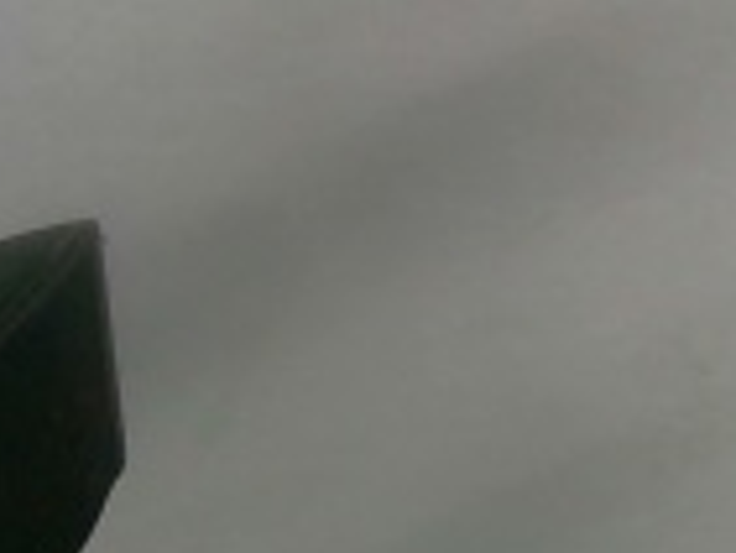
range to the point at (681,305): 16.1 centimeters
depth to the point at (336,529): 17.1 centimeters
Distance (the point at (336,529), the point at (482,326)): 3.8 centimeters
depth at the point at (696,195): 15.6 centimeters
